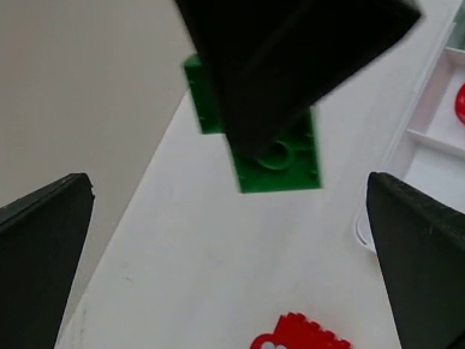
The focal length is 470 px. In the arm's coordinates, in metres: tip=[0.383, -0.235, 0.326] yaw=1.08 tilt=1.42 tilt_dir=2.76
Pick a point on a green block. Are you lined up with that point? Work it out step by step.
Green block: at (286, 167)
Where the gripper would land if it went straight down: (455, 300)
Error right in the picture ≈ 0.007 m, after correcting for the viewing angle (in raw pixels, the point is left of the landing spot)
Error up in the picture ≈ 0.014 m
Picture right, in the arm's axes = (cos(yaw), sin(yaw)) = (cos(1.08), sin(1.08)) = (0.471, 0.882)
Picture up, in the arm's axes = (-sin(yaw), cos(yaw)) = (-0.882, 0.471)
Move = error right × picture right + error up × picture up = 0.007 × (0.471, 0.882) + 0.014 × (-0.882, 0.471) = (-0.009, 0.013) m
Goal = tip + move = (0.383, -0.235) + (-0.009, 0.013) = (0.374, -0.222) m
Distance to move = √((-0.009)² + 0.013²) = 0.016 m
Lined up (within 0.02 m)? 0.016 < 0.02, so yes
